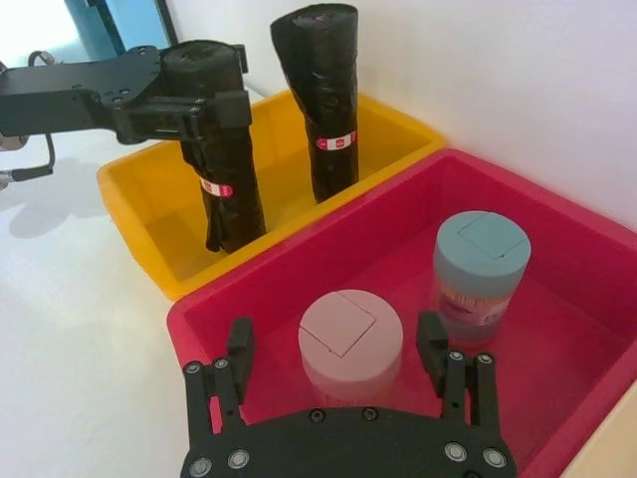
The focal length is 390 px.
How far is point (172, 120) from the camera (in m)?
0.215
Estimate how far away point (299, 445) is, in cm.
10.1
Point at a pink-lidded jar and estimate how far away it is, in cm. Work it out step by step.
Position in the image: (350, 334)
Opposite edges: (350, 290), (350, 397)
Size in the image = 397 - 290 = 107 px
Physical size: about 5.2 cm
Depth = focal length * physical size / size in the image = 390 * 5.2 / 107 = 19.0 cm
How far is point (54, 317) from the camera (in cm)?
31.6
